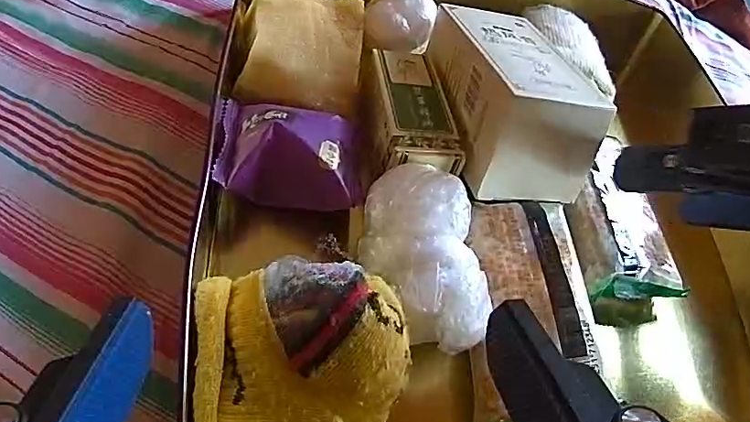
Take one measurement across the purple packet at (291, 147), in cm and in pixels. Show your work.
Physical span ≈ 3.9 cm
Edge pixels: (283, 207), (298, 108)
Span in pixels = √((298 - 283)² + (207 - 108)²) = 100 px
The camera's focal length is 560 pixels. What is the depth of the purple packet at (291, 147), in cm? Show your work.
Distance from the camera = focal length · physical span / span in pixels = 560 · 3.9 / 100 = 21.8 cm
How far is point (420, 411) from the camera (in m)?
0.18
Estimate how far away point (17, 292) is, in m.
0.18
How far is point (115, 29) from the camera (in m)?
0.29
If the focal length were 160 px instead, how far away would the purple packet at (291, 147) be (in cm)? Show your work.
Distance from the camera = focal length · physical span / span in pixels = 160 · 3.9 / 100 = 6.2 cm
